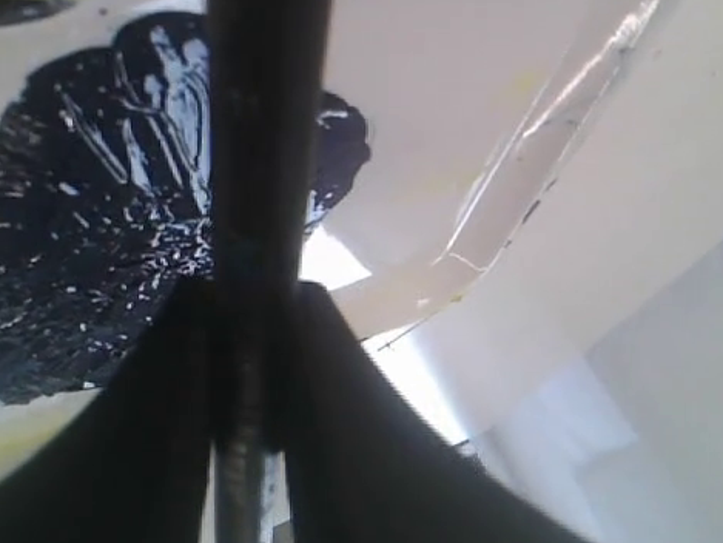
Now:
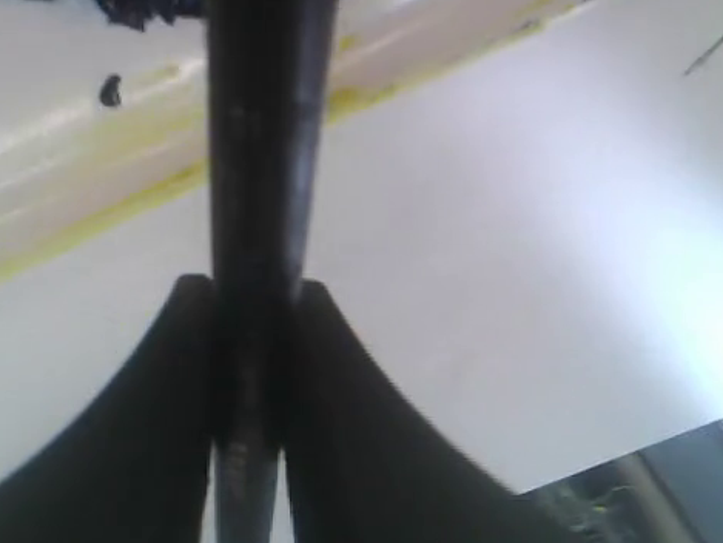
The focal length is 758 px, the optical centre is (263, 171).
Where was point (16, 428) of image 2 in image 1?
out of view
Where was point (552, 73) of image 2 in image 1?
hidden
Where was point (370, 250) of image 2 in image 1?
hidden
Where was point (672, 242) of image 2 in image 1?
hidden
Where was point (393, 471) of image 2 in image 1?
on the gripper
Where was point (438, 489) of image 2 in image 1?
on the gripper
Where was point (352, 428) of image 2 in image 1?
on the gripper
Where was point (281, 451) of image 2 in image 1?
on the gripper
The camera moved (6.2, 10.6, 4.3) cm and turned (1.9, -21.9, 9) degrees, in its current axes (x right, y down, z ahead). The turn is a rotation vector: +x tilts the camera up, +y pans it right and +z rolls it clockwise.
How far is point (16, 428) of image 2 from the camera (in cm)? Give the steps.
Same point in image 1: out of view, so can't triangulate
Depth ≈ 23.3 cm
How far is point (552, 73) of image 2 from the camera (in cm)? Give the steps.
Same point in image 1: hidden, so can't triangulate
Depth ≈ 21.1 cm
